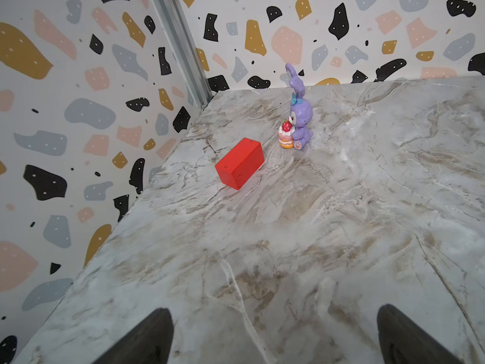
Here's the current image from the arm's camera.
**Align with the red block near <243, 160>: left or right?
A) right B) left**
B

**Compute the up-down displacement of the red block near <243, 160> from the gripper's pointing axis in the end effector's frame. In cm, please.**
up: 1.1 centimeters

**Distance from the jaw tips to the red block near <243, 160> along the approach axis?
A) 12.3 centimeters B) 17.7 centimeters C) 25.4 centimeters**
B

